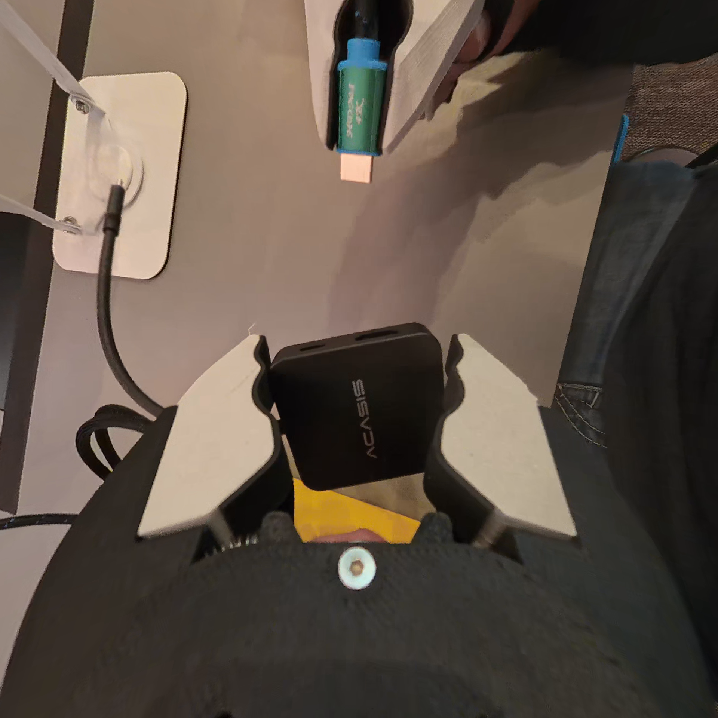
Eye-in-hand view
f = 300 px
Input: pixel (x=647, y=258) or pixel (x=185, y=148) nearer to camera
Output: pixel (x=647, y=258)
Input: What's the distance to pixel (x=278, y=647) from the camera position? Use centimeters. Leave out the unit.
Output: 4.1
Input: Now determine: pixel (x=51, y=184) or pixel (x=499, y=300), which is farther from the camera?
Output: pixel (x=51, y=184)
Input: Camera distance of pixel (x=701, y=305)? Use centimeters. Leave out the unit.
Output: 19.9
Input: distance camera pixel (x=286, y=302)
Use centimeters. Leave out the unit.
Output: 30.4
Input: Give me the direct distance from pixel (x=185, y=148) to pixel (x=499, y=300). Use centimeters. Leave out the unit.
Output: 36.5
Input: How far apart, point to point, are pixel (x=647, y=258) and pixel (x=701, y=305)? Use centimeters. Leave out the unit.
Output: 7.6
